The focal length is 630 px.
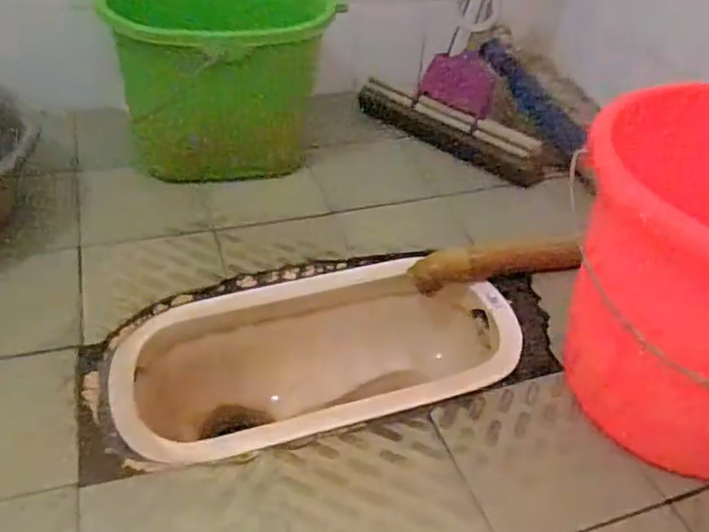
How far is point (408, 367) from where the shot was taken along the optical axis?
0.99m

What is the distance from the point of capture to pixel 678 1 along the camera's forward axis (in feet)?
3.64

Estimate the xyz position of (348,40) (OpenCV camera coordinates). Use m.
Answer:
(-0.014, -0.498, 1.381)

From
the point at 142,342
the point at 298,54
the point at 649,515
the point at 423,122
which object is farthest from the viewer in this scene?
the point at 423,122

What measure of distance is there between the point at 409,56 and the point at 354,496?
1.01 m

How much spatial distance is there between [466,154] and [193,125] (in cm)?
48.4

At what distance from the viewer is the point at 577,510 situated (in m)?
0.66

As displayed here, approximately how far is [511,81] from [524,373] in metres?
0.65

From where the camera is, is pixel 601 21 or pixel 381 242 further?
pixel 601 21

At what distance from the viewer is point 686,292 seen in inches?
23.36

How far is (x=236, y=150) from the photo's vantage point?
1099 millimetres

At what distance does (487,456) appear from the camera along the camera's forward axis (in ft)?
2.33

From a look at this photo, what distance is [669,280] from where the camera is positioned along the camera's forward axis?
59.3 cm

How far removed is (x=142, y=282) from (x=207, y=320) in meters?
0.11

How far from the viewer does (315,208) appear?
1.08 m

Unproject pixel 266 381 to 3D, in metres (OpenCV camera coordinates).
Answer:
(-0.138, 0.181, 0.983)

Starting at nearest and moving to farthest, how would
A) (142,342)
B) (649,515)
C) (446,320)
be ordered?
(649,515) < (142,342) < (446,320)

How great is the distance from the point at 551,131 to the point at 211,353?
2.441ft

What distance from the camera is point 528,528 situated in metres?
0.65

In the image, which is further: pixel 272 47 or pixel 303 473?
pixel 272 47

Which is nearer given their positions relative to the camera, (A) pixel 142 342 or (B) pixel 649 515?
(B) pixel 649 515

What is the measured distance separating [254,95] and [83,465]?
0.66 metres

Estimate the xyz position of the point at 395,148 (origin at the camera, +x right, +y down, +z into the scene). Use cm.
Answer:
(7.7, -22.2, 117.8)
